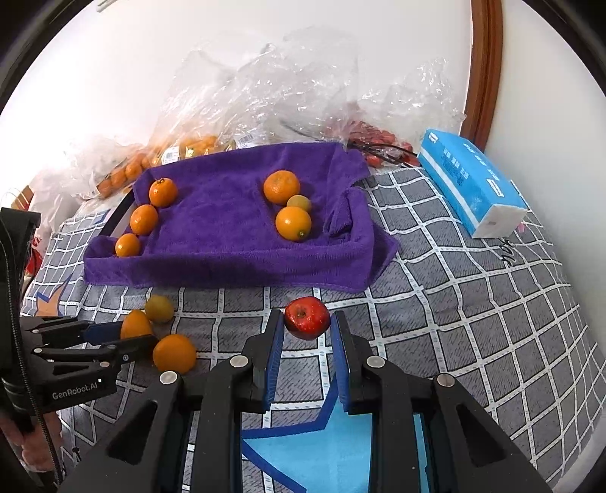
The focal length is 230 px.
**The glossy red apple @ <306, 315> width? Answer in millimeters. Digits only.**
22

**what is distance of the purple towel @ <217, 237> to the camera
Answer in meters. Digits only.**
0.238

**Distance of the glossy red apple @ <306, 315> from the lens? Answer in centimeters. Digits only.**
11.1

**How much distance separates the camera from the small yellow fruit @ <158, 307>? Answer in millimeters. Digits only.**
170

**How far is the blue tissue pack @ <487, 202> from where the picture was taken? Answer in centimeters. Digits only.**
17.9

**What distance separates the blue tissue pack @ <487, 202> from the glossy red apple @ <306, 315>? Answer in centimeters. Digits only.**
21.1

